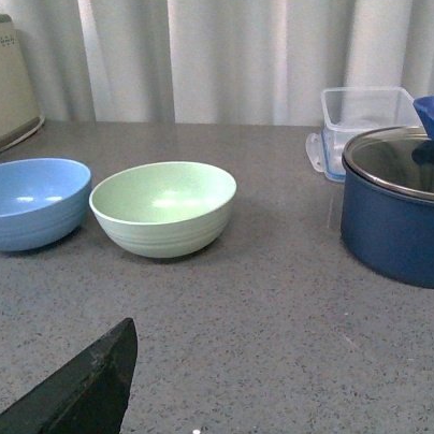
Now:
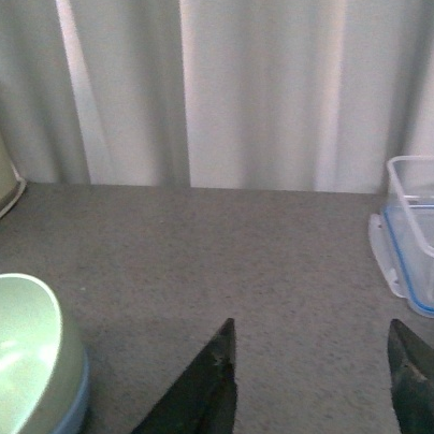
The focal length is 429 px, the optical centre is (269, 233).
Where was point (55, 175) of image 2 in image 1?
[67, 115]
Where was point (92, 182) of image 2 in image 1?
[97, 119]
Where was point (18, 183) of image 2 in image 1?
[39, 118]
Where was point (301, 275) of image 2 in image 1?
[251, 165]
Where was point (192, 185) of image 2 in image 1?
[176, 121]
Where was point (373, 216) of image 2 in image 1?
[311, 134]
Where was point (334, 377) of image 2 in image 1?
[262, 207]
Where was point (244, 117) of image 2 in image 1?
[216, 64]
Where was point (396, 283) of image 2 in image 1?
[318, 164]
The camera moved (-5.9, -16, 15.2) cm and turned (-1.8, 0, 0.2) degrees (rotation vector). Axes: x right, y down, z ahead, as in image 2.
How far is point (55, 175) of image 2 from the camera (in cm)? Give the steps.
Same point in image 1: (67, 115)
Lens distortion: small
Corrected for the turn = (67, 115) rotated by (1.8, 0, -0.2) degrees = (65, 101)
Disparity in y = 101 − 175 = -74 px
Pixels from centre = 101 − 233 = -132 px
Depth = (focal length × move down − pixels from centre × move ahead) ÷ disparity = (429 × (-16) − (-132) × 15.2) ÷ (-74) = (-6864 − (-2006.4)) ÷ (-74) = -4857.6 ÷ (-74) = 65.6 cm
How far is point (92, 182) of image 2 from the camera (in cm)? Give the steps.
Same point in image 1: (97, 119)
Lens distortion: small
Corrected for the turn = (97, 119) rotated by (1.8, 0, -0.2) degrees = (95, 105)
Disparity in y = 105 − 182 = -77 px
Pixels from centre = 105 − 233 = -128 px
Depth = (focal length × move down − pixels from centre × move ahead) ÷ disparity = (429 × (-16) − (-128) × 15.2) ÷ (-77) = (-6864 − (-1945.6)) ÷ (-77) = -4918.4 ÷ (-77) = 63.9 cm
